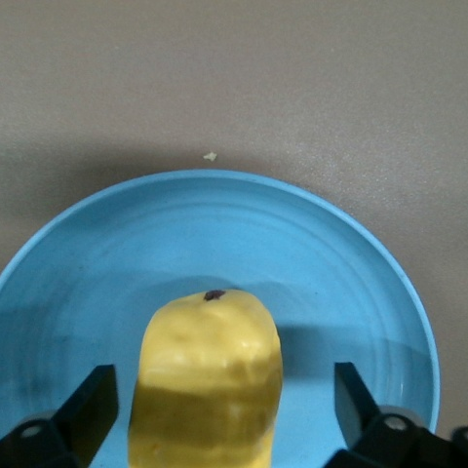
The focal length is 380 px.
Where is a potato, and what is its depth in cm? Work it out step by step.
Pixel: (208, 380)
Edge pixels: (137, 378), (282, 378)
Size in pixels = 282 - 137 = 145 px
Physical size ≈ 5.2 cm
Distance from the camera = focal length × physical size / size in pixels = 380 × 5.2 / 145 = 13.6 cm
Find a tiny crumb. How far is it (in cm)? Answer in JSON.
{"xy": [211, 156], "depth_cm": 16.3}
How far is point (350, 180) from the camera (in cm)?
16.6
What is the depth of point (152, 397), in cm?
12.7
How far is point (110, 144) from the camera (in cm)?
16.2
